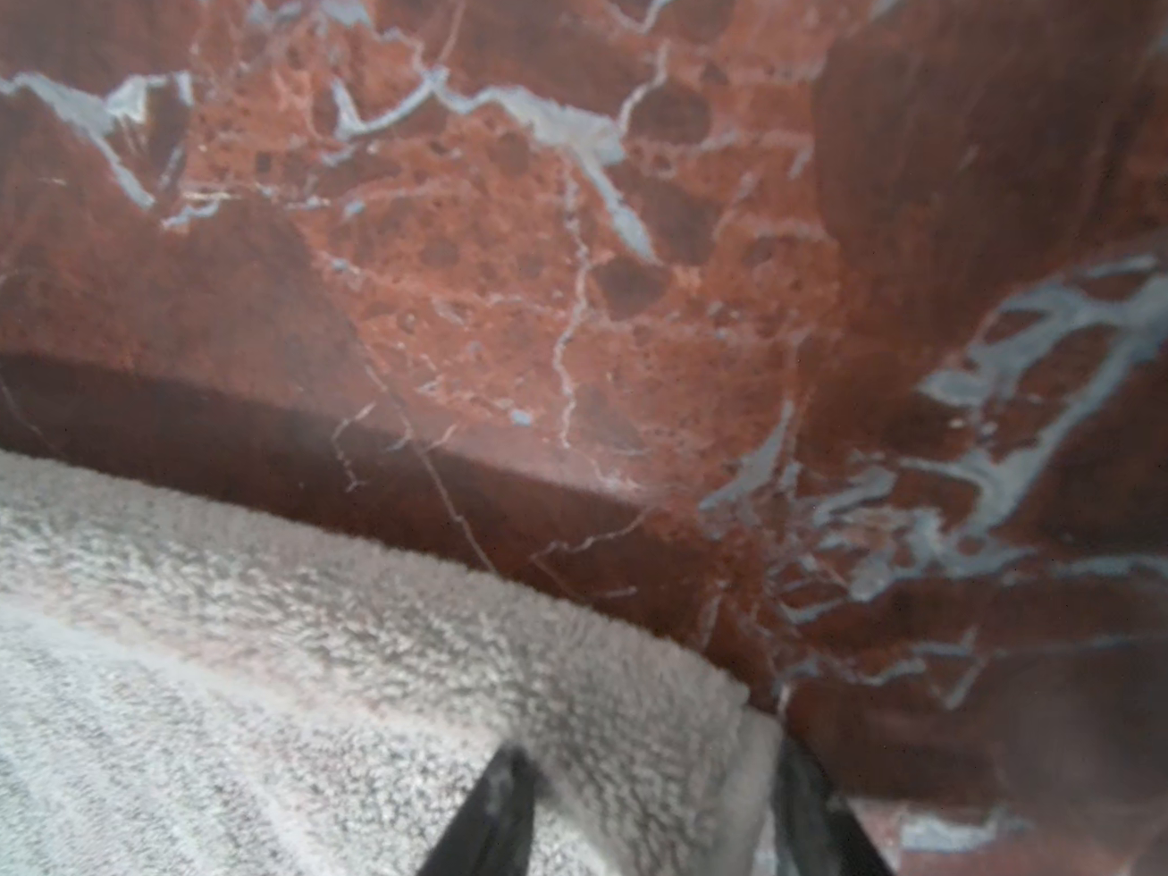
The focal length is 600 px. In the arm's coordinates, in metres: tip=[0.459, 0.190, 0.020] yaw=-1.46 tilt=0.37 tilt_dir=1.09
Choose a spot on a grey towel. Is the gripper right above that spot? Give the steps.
Grey towel: pixel (162, 713)
Spot straight below the gripper: (639, 765)
Gap right in the image: about -0.096 m
Gap up in the image: about -0.009 m (measured in the arm's xy plane; from this camera angle, the point appears above the landing spot)
Image right, in the arm's axes = (cos(yaw), sin(yaw)) = (cos(-1.46), sin(-1.46)) = (0.111, -0.994)
Image up, in the arm's axes = (-sin(yaw), cos(yaw)) = (0.994, 0.111)
Move = gap right * image right + gap up * image up = -0.096 * (0.111, -0.994) + (-0.009) * (0.994, 0.111) = (-0.020, 0.094) m
New position = tip + move = (0.459, 0.190) + (-0.020, 0.094) = (0.439, 0.284) m
Length of the move = sqrt((-0.020)^2 + 0.094^2) = 0.096 m
Lined up (within 0.02 m)? 0.096 >= 0.02, so no
